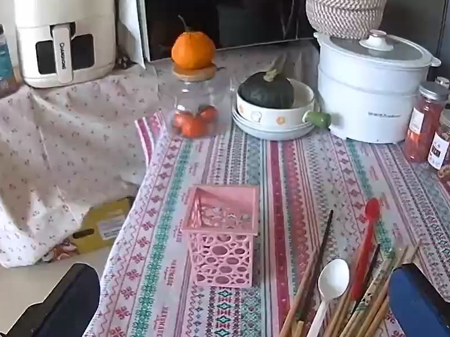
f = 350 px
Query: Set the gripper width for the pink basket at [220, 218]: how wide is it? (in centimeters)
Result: 7.2cm
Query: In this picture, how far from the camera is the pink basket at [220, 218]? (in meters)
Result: 0.428m
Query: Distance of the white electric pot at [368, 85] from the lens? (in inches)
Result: 23.0in
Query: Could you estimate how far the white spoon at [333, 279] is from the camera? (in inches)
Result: 15.8in
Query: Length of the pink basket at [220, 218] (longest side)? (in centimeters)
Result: 12.2cm
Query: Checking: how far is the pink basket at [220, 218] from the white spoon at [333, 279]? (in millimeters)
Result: 159mm
